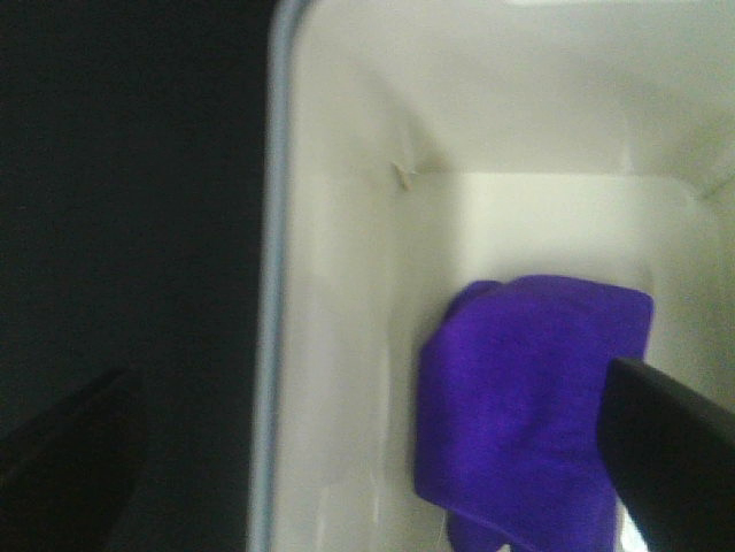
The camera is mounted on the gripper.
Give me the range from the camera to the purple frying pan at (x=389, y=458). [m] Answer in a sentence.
I can't see the purple frying pan here.
Is the folded purple towel at (x=523, y=401) less than 0.7 m away from where the picture was taken?
Yes
